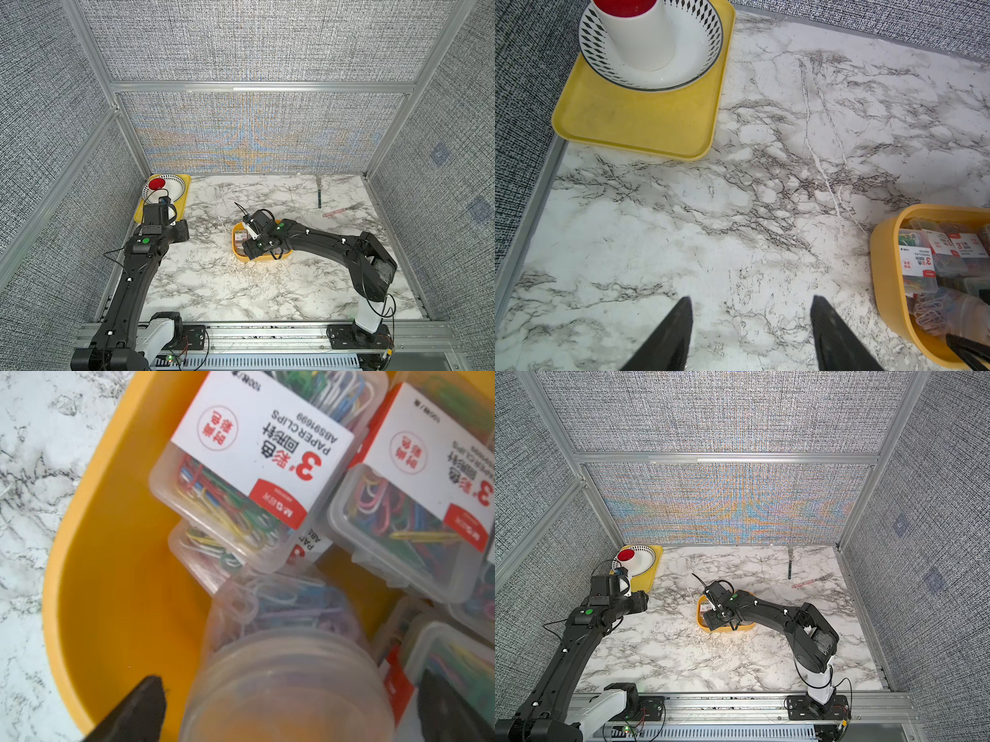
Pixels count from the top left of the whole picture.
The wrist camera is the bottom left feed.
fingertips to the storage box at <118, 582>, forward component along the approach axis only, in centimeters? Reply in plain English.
Ignoring sideways offset, the storage box at <118, 582> is ahead of the fingertips along the gripper's pointing direction by 2.7 centimeters.

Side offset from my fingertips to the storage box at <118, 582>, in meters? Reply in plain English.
The horizontal offset in the image from the tool tip to the storage box at <118, 582> is 0.059 meters left.

